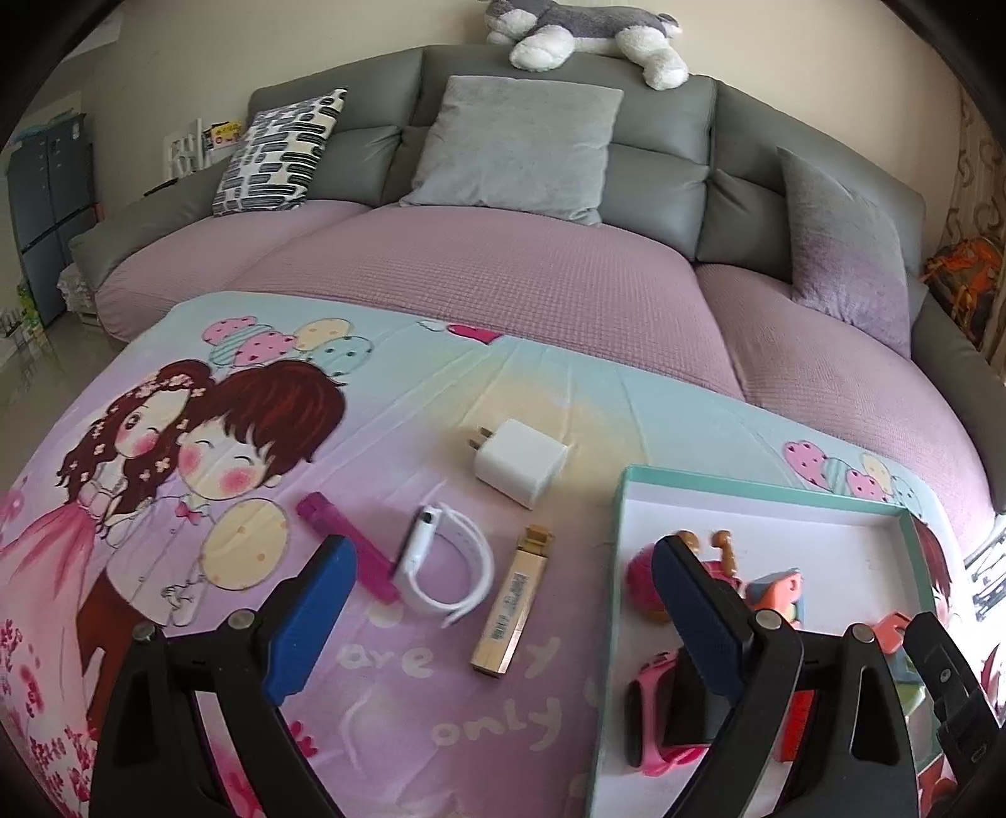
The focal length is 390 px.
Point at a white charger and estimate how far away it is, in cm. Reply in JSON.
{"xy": [519, 461], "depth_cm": 22.2}
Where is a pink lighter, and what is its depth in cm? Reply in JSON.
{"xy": [375, 569], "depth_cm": 18.7}
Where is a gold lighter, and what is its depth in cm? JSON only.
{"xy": [504, 626], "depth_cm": 16.2}
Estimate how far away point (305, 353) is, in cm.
30.9
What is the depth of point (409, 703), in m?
0.146
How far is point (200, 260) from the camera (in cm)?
56.4
